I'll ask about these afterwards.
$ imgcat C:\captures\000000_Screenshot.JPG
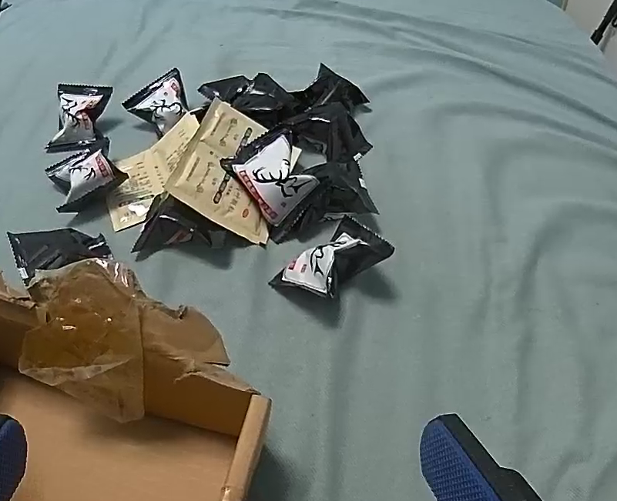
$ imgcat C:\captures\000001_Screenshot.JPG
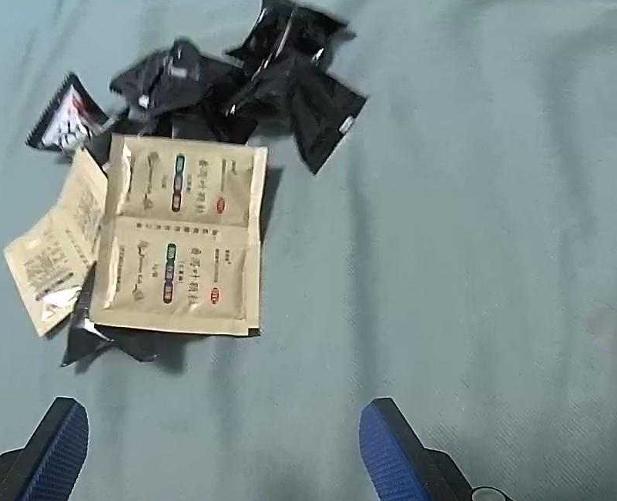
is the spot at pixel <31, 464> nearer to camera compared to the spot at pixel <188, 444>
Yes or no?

Yes

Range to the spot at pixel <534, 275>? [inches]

Approximately 7.7 inches

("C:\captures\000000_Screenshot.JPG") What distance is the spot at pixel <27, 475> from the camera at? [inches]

Approximately 8.1 inches

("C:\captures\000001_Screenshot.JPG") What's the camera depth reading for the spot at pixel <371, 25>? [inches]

Approximately 10.8 inches

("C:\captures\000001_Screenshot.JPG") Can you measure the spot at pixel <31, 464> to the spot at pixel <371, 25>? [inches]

Approximately 11.4 inches

